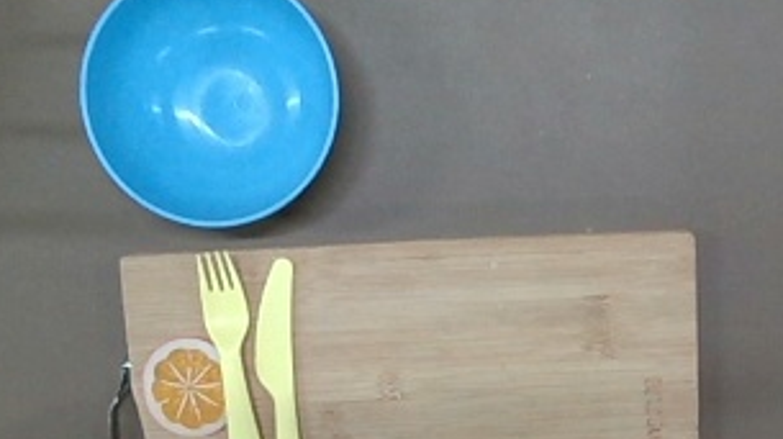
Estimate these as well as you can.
Q: Width of the orange near [180, 370] greater than 3 cm? (Y/N)
A: Y.
